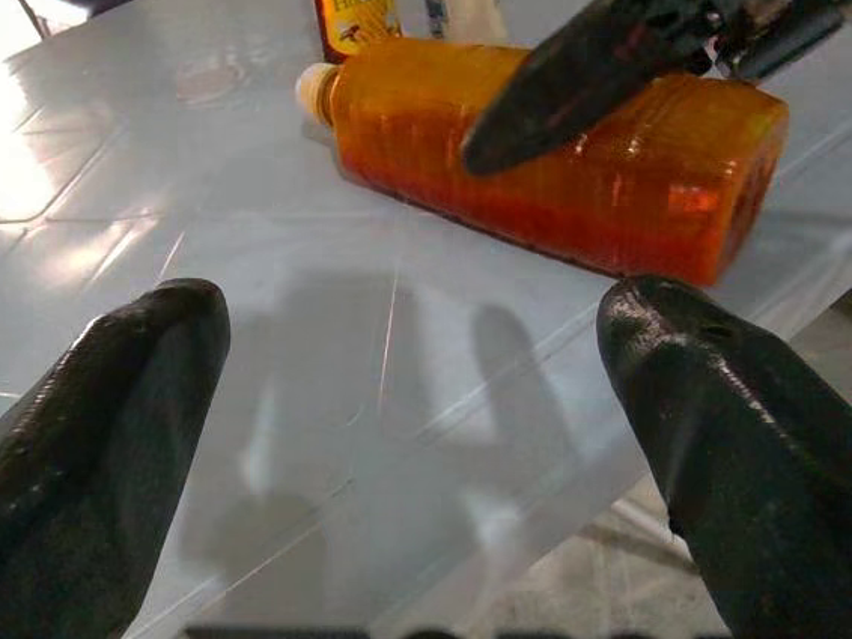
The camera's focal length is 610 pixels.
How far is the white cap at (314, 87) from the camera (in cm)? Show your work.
Physical span ≈ 2.7 cm
Edges: (311, 115), (318, 63)
Apparent span = √((318 − 311)² + (115 − 63)²) = 52 px
Distance = focal length × physical span ÷ apparent span = 610 × 2.7 ÷ 52 = 31.7 cm
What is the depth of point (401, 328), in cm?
21.7
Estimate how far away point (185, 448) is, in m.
0.084
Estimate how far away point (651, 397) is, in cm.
8.5
